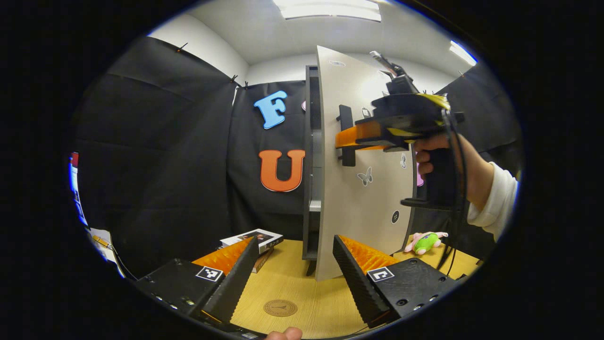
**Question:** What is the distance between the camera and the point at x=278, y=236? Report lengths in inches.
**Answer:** About 25 in

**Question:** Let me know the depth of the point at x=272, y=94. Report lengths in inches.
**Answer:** About 43 in

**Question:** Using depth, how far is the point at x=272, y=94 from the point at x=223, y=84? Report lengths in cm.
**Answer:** About 44 cm

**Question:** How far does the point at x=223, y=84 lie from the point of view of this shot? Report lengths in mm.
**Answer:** About 933 mm

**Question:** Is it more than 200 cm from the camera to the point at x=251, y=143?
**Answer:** No

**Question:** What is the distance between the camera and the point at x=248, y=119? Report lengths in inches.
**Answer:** About 41 in

